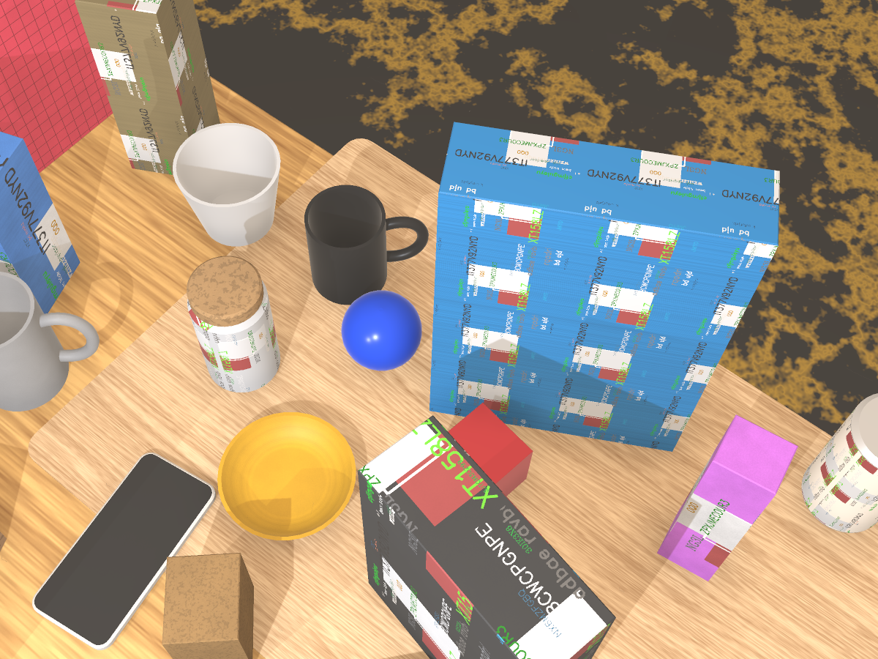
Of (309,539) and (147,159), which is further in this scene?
(147,159)

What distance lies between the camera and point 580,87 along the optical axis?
1.93 meters

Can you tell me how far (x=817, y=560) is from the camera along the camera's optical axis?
0.85 meters

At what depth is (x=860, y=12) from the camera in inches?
80.25

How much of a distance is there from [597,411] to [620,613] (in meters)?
0.15

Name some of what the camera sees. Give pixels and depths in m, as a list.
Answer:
- cup (230, 179): 1.005 m

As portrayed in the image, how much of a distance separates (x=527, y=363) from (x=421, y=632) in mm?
207

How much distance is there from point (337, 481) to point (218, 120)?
0.39m

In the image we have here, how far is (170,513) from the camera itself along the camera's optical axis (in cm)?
85.2

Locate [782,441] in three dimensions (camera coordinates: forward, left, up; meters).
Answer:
(0.707, -0.221, -0.072)

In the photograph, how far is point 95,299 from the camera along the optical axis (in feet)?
3.15

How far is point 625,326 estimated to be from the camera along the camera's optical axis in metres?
0.75

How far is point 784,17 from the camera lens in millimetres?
2027

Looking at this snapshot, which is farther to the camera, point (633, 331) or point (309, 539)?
point (309, 539)

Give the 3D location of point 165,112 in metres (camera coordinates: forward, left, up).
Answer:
(0.950, 0.236, 0.188)

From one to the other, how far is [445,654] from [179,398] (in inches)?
12.54

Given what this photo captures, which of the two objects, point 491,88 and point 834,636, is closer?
point 834,636

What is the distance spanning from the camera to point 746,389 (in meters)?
0.93
